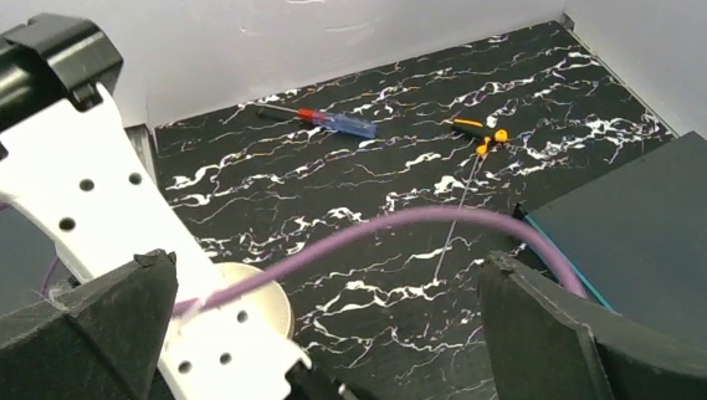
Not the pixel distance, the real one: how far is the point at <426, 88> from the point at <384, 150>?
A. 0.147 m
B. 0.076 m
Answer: A.
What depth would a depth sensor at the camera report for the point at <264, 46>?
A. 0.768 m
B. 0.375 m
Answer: A.
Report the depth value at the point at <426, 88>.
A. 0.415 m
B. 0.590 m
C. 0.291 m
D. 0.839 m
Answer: D.
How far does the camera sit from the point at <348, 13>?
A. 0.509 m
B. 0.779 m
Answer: B.
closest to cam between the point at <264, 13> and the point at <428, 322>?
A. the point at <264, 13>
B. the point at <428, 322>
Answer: B.
